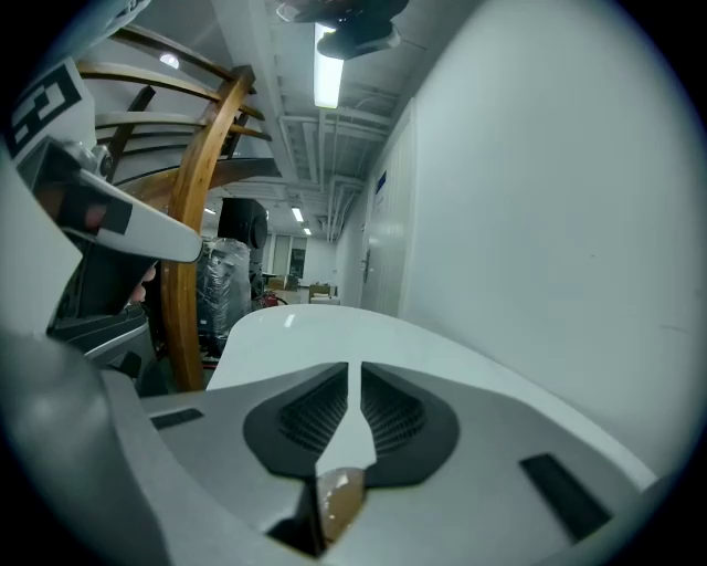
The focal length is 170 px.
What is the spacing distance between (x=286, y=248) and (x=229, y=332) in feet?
8.708

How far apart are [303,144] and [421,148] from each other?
1.527 meters

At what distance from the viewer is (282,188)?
2.212 m

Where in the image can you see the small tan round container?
[340,501]

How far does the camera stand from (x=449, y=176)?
1.517 feet

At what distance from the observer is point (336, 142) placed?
126.3 cm

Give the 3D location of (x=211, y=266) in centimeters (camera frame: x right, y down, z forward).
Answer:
(-98.4, -11.8, 94.1)

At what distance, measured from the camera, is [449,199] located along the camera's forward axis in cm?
47.3

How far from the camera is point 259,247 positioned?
181.0cm

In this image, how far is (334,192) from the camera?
209.7 cm

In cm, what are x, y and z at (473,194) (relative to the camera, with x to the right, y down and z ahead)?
(32.2, -24.7, 37.2)

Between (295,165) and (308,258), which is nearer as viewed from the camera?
(295,165)

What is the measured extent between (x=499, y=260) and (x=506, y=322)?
13.5 centimetres

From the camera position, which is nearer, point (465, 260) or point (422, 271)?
point (465, 260)

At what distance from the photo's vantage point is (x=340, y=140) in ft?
4.197

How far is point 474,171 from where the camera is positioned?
35.7 centimetres

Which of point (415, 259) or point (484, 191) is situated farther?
point (415, 259)

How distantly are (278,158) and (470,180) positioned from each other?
1.997 meters
